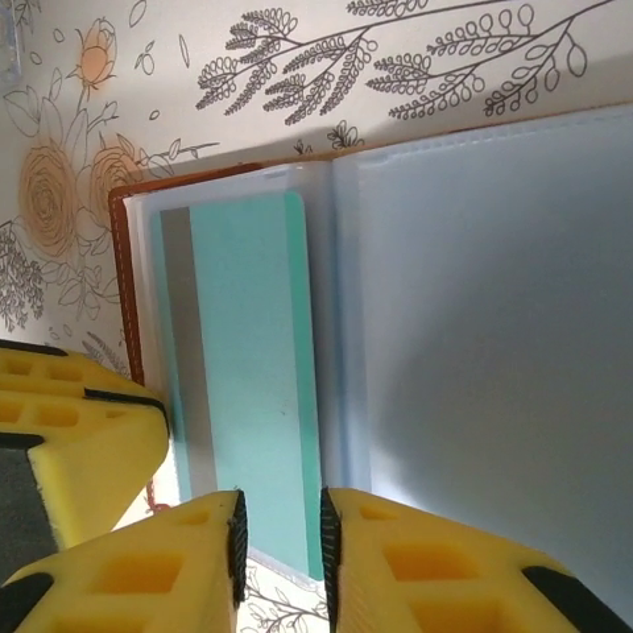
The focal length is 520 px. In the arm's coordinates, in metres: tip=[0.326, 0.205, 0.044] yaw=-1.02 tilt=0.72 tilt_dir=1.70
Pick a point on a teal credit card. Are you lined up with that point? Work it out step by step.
Teal credit card: at (248, 383)
Spot straight below the gripper: (350, 465)
Gap right in the picture ≈ -0.025 m
Gap up in the picture ≈ 0.015 m
Picture right, in the arm's axes = (cos(yaw), sin(yaw)) = (cos(-1.02), sin(-1.02)) = (0.523, -0.852)
Picture up, in the arm's axes = (-sin(yaw), cos(yaw)) = (0.852, 0.523)
Move = gap right × picture right + gap up × picture up = -0.025 × (0.523, -0.852) + 0.015 × (0.852, 0.523) = (0.000, 0.029) m
Goal = tip + move = (0.326, 0.205) + (0.000, 0.029) = (0.326, 0.234) m
Distance to move = √(0.000² + 0.029²) = 0.029 m
Lined up (within 0.02 m)? 0.029 ≥ 0.02, so no
